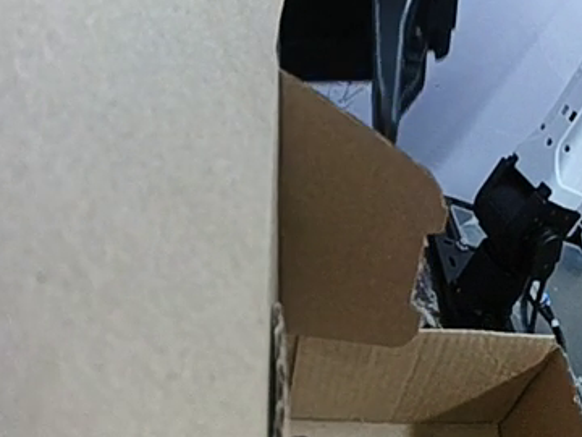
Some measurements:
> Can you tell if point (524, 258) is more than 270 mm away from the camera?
Yes
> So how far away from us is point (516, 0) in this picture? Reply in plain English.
578 mm, roughly.
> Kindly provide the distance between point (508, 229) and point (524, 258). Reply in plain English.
That's roughly 32 mm.
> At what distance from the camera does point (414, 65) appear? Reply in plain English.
Somewhere near 197 mm.
